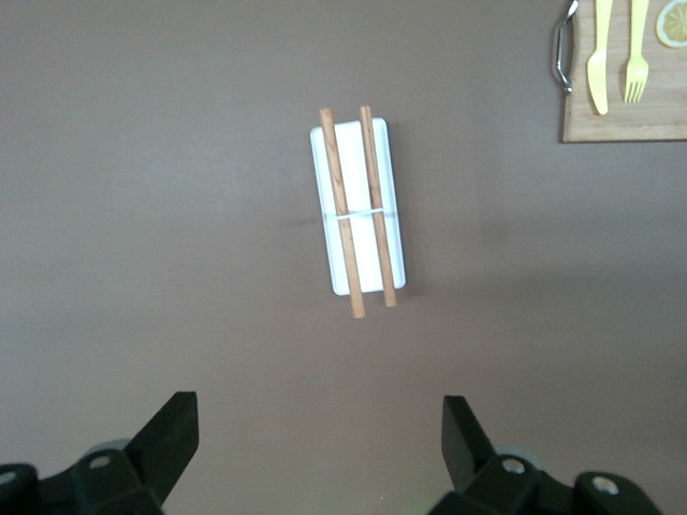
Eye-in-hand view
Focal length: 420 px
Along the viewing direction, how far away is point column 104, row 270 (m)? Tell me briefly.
It's about 0.639 m away.

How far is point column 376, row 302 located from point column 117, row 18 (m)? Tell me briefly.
Estimated: 0.543 m.

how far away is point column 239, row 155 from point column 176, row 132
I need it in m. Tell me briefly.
That's roughly 0.098 m.

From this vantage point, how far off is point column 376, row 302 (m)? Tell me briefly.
Looks like 0.624 m.

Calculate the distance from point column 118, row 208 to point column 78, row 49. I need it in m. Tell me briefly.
Roughly 0.227 m.

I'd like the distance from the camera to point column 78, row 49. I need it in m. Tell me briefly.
Roughly 0.586 m from the viewpoint.

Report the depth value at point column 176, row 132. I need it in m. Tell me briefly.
Its depth is about 0.598 m.

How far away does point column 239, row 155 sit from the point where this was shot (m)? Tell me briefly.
About 0.598 m from the camera.

